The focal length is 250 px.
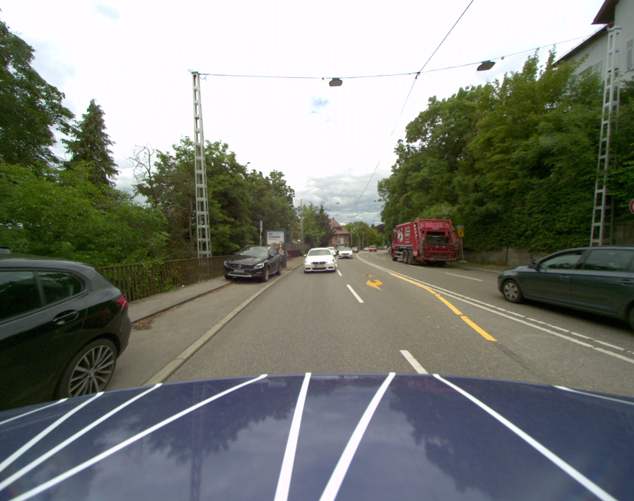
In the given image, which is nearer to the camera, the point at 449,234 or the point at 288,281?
the point at 288,281

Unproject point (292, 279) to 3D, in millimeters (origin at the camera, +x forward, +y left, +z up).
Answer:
(12760, 1275, -1474)

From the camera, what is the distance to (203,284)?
980cm

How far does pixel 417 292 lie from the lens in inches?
332

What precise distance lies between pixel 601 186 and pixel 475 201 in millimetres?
6800

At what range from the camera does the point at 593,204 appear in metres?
10.2

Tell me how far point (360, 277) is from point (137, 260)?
972cm

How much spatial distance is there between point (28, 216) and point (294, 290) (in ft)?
25.5

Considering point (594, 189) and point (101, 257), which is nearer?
point (101, 257)

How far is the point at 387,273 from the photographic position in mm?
14103

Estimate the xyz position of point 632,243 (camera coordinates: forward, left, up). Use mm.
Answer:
(9453, -11449, 259)

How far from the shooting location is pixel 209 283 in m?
10.1

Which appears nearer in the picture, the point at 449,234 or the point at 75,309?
the point at 75,309

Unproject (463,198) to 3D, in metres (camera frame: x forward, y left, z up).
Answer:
(17.53, -10.11, 3.57)

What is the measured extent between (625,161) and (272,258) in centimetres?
1372

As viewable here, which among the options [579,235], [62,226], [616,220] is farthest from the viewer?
[579,235]

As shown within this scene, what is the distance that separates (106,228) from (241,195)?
920 centimetres

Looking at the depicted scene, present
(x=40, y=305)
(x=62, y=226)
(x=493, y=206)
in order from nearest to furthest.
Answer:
(x=40, y=305), (x=62, y=226), (x=493, y=206)

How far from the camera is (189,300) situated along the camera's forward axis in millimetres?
7026

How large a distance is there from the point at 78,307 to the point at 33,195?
8.24m

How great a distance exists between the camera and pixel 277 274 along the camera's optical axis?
13.1 m

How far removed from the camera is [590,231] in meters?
10.6

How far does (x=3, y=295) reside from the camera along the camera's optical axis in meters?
1.79
